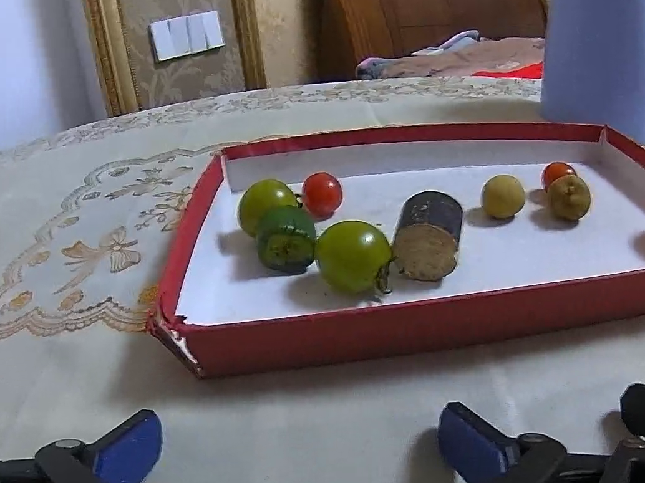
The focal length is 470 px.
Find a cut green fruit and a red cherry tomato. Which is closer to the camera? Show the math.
Cut green fruit: pixel (286, 232), depth ≈ 22.9 cm
Red cherry tomato: pixel (321, 191), depth ≈ 27.5 cm
Comparison: 22.9 < 27.5
Answer: cut green fruit
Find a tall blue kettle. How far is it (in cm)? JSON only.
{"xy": [609, 72], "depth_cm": 35.4}
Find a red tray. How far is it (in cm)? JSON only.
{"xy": [213, 275], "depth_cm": 24.4}
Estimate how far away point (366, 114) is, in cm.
47.3
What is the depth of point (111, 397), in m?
0.182
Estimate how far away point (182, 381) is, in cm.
18.7
